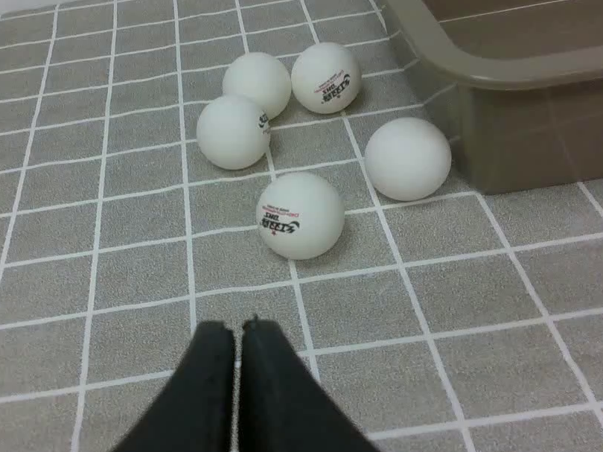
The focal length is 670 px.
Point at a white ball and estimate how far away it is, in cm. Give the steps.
Pixel: (300, 210)
Edge pixels: (257, 222), (343, 209)
Size in the image = √((343 − 257)² + (222 − 209)²) = 87 px
Real size ≈ 4.0 cm
Distance from the camera = focal length × real size / size in the image = 670 × 4.0 / 87 = 30.8 cm
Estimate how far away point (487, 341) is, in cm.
27.2
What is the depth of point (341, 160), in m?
0.365
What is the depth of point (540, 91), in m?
0.269
